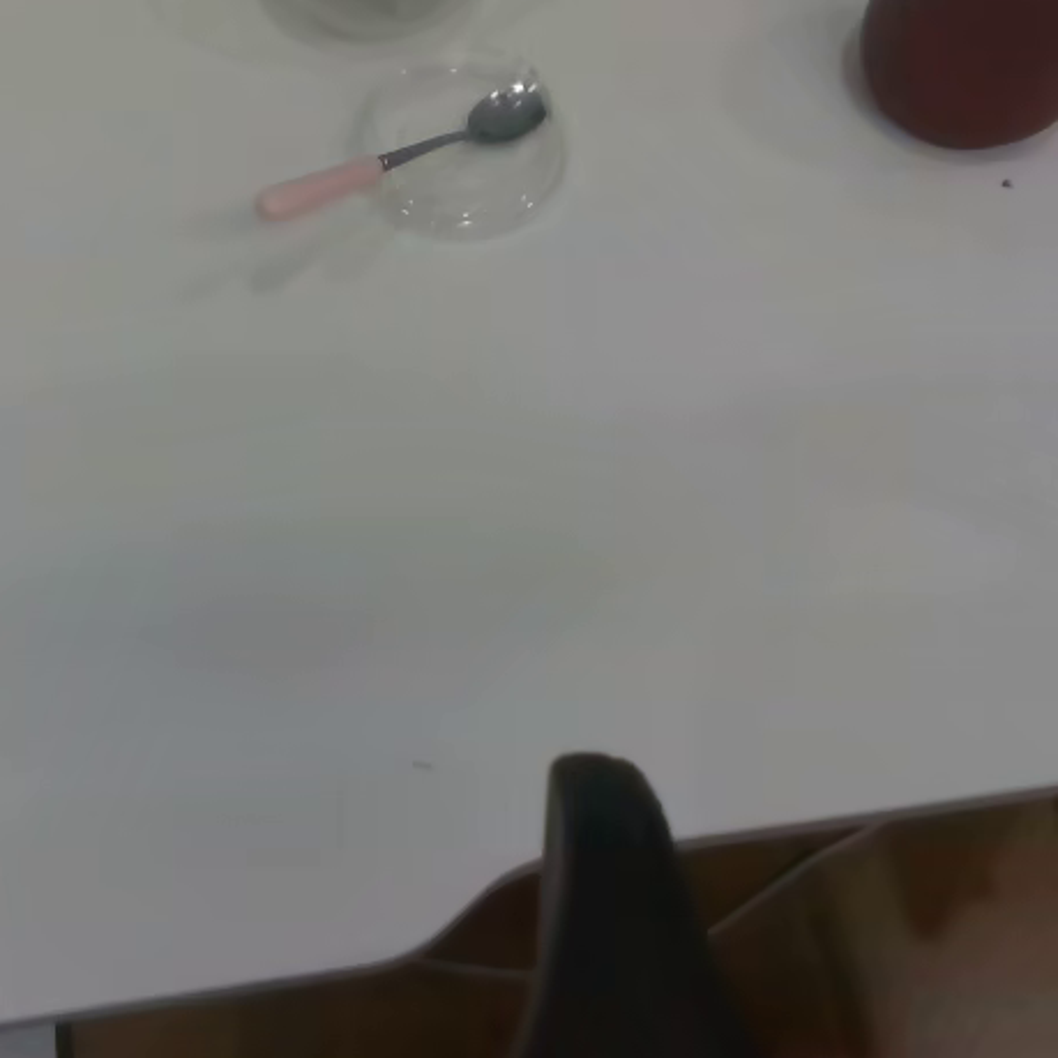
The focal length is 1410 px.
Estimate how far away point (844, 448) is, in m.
0.518
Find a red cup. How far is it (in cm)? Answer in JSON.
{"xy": [957, 33], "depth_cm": 52.8}
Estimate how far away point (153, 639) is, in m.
0.491
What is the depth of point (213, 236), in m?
0.561
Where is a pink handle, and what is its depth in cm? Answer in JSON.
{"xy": [282, 203], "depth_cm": 56.3}
